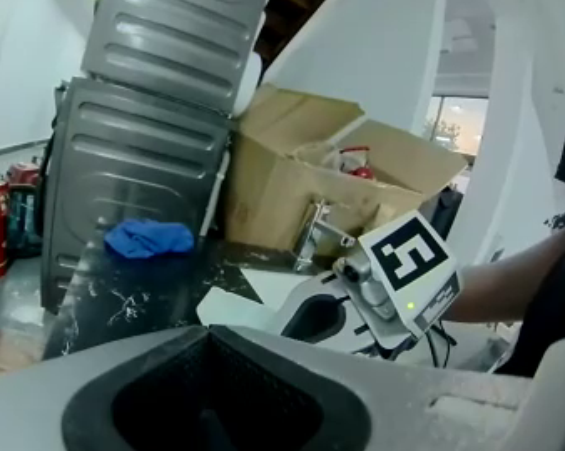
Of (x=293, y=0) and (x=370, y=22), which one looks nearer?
(x=370, y=22)

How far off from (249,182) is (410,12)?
1320mm

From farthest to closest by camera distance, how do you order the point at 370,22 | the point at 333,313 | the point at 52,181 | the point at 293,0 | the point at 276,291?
the point at 293,0, the point at 370,22, the point at 52,181, the point at 276,291, the point at 333,313

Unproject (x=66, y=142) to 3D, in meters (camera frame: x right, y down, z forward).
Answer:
(-0.594, -0.227, 0.510)

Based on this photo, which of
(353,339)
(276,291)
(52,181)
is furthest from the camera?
(52,181)

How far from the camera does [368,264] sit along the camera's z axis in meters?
0.243

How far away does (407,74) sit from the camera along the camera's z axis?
3.706ft

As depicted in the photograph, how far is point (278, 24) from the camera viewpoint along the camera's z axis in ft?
5.479

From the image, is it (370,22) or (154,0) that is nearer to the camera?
(154,0)

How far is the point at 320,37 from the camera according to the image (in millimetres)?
1702

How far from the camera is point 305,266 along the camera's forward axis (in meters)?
0.656

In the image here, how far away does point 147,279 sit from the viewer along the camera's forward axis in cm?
32.4

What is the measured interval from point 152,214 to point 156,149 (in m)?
0.212

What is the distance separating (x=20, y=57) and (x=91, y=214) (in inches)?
118.89

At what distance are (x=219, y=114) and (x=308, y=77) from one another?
1388 millimetres

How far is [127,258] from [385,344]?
0.359 metres

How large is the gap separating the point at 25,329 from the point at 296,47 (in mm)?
2596

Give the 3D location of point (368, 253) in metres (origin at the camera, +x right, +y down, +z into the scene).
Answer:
(0.082, 0.027, 0.248)

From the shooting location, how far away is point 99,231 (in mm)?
380

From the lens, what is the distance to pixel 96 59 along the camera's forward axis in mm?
461

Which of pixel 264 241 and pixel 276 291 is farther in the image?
pixel 264 241

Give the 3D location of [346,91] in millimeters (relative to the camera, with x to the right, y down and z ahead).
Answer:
(427, -805, 1458)

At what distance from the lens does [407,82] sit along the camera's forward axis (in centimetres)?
113.0
